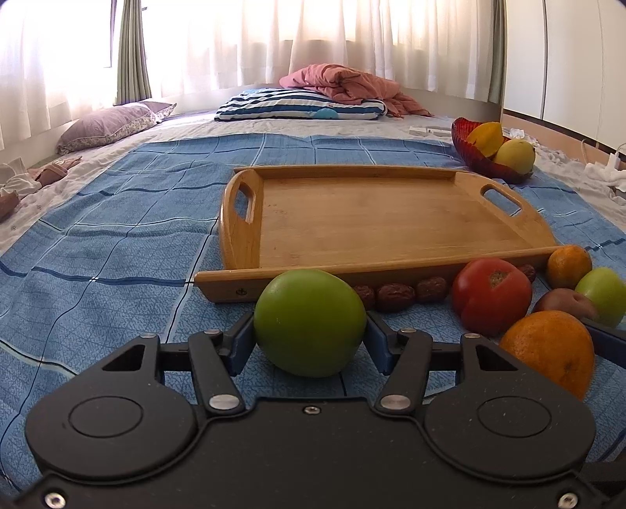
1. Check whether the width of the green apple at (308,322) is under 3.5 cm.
No.
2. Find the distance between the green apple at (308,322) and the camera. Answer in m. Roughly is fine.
That's 0.12 m.
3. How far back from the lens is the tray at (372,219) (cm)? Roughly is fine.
31 cm from the camera.
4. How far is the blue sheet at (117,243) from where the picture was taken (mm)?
The camera is 264 mm from the blue sheet at (117,243).
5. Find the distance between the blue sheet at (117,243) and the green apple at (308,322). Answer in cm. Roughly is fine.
The distance is about 26 cm.
